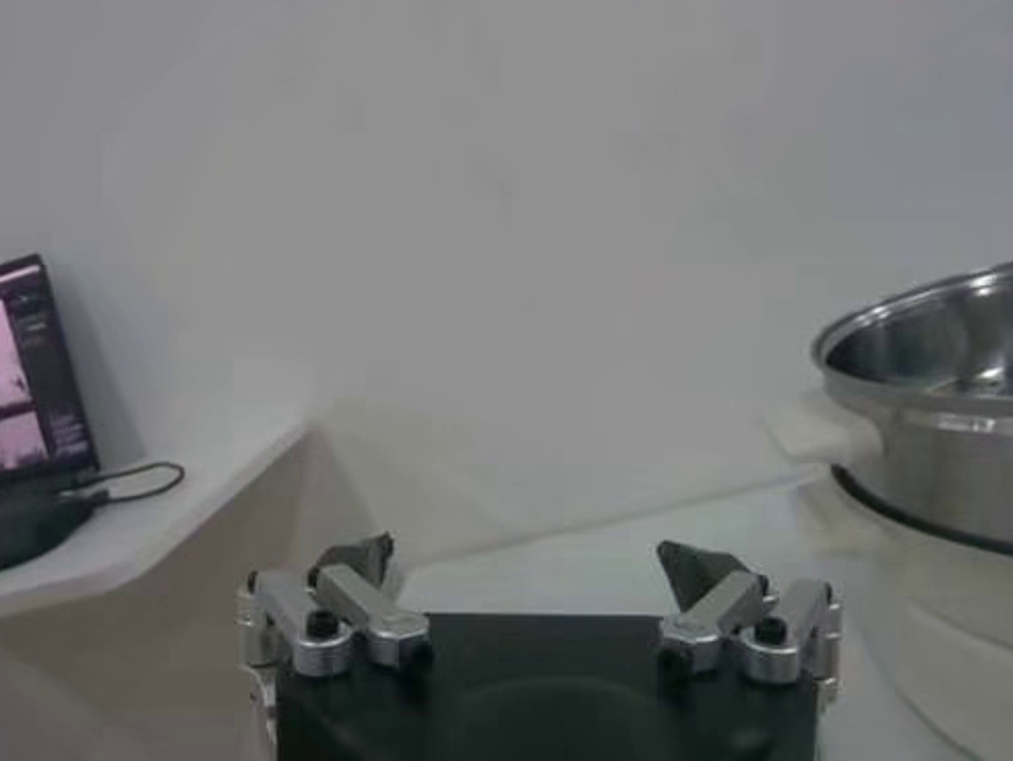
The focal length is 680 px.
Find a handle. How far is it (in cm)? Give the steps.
Pixel: (817, 429)
Edge pixels: (765, 428), (875, 428)
Span in the image = 875 - 765 = 110 px
True span ~ 6.2 cm
Depth = focal length * true span / span in the image = 680 * 6.2 / 110 = 38.3 cm
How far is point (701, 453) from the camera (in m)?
0.742
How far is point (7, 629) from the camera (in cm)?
91.0
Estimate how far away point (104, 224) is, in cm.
75.8
